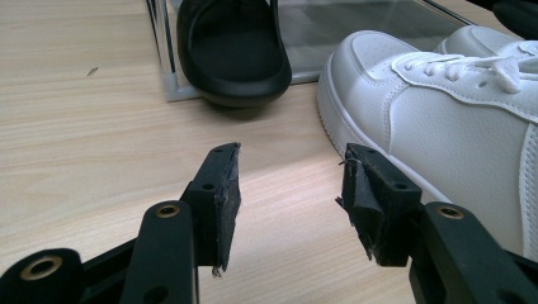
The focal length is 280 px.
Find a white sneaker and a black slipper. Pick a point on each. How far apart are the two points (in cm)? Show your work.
White sneaker: pixel (439, 109), depth: about 15.5 cm
Black slipper: pixel (232, 51), depth: about 23.9 cm
Offset in the image plane: about 14.3 cm
Depth offset = 23.9 - 15.5 = 8.4 cm
Total distance = sqrt(offset in the image plane^2 + depth offset^2) = sqrt(14.3^2 + 8.4^2) = 16.6 cm
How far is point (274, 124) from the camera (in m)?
0.23
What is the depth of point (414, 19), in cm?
44.2
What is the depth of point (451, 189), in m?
0.15
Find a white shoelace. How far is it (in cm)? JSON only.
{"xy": [453, 63], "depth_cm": 16.3}
